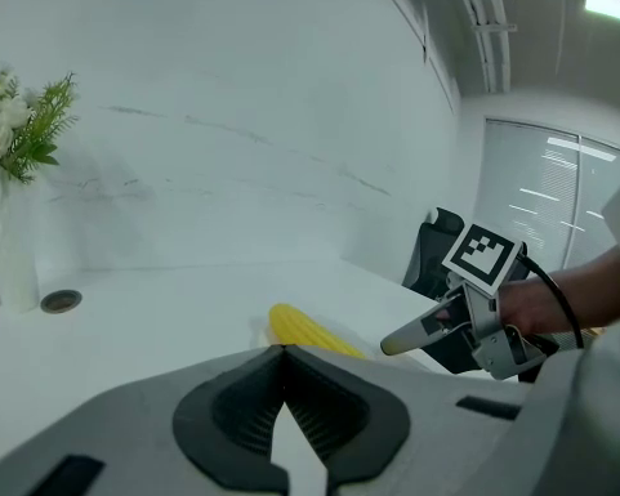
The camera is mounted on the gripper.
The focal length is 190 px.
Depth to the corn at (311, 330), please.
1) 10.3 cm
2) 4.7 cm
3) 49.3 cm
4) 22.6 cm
4) 22.6 cm
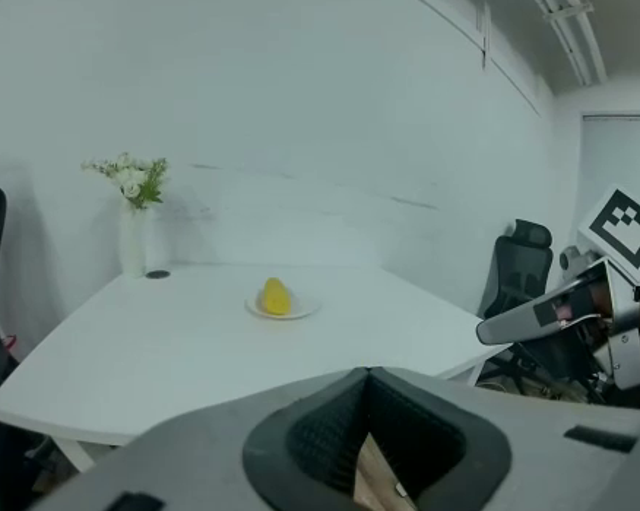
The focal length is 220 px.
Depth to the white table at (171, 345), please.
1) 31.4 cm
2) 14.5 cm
1) 31.4 cm
